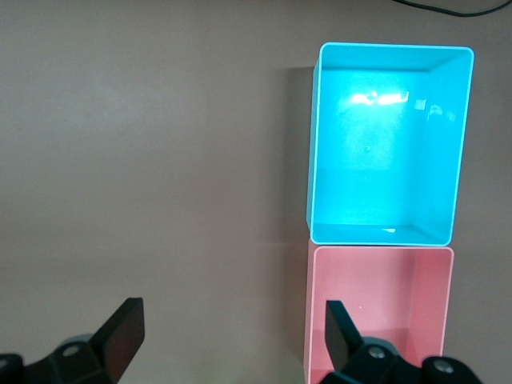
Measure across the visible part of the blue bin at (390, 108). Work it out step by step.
Physical size ≈ 32.4 cm
Opposite edges: (385, 244), (394, 45)
Apparent size = √((394 − 385)² + (244 − 45)²) = 199 px
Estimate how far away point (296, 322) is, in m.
0.64
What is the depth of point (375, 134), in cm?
58.9
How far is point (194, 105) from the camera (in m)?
0.58
